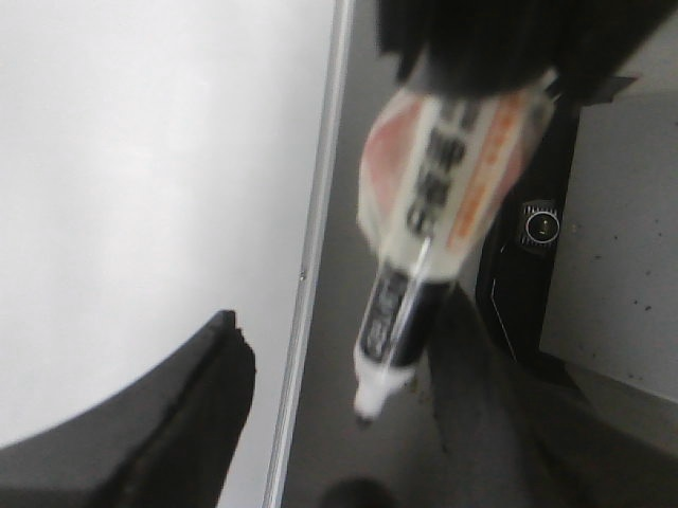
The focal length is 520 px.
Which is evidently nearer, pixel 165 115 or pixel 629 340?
pixel 165 115

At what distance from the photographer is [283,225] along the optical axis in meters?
0.351

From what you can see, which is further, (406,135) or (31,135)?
(31,135)

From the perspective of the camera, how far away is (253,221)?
33.3 cm

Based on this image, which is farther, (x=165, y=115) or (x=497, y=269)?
(x=497, y=269)

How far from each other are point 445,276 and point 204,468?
0.055 metres

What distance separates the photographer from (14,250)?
0.866 ft

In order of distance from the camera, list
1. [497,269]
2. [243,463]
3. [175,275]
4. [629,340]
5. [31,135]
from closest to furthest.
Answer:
[31,135] → [175,275] → [243,463] → [629,340] → [497,269]

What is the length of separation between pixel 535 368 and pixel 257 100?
747 millimetres

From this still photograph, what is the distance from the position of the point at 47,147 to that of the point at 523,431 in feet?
0.865

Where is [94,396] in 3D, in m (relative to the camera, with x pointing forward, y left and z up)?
(0.293, 0.137, -0.093)

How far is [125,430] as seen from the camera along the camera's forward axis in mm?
72

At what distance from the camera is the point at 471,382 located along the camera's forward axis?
0.097 m

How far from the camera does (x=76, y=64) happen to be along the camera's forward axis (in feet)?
0.866

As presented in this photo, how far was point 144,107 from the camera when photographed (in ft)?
0.925

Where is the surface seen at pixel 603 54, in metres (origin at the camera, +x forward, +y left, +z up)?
(0.067, -0.034, 0.022)

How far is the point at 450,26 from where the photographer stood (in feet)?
0.235

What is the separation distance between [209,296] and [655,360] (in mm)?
490

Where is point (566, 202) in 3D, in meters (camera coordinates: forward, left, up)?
(0.831, -0.360, 0.044)

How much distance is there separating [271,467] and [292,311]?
0.115m

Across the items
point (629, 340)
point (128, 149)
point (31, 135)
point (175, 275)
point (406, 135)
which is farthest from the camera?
point (629, 340)

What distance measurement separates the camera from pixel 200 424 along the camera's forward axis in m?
0.086
